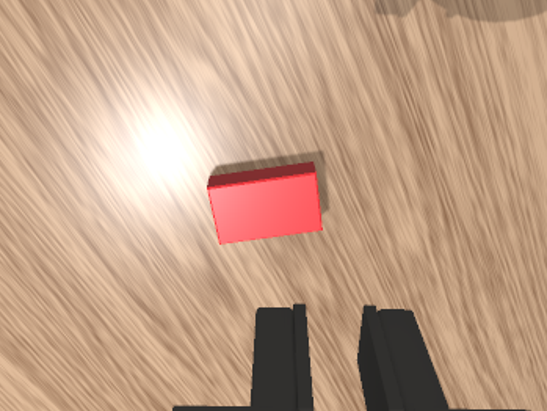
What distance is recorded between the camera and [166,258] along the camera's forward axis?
0.237m

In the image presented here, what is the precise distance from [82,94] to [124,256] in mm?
71

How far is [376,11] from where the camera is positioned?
0.196 meters

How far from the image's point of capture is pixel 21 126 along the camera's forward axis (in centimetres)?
21.1

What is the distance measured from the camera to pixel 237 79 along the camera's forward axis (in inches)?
8.06

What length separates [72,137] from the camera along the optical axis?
21.3 cm

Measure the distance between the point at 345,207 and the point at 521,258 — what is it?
8.7cm

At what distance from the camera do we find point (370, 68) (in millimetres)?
204

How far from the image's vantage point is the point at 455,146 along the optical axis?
0.714 ft

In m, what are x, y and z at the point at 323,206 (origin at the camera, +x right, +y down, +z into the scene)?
(0.022, 0.001, 0.228)

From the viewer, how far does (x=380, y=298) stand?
0.816 ft

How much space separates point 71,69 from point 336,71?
99mm

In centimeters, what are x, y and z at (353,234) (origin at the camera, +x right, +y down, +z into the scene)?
(3.6, 1.3, 23.4)
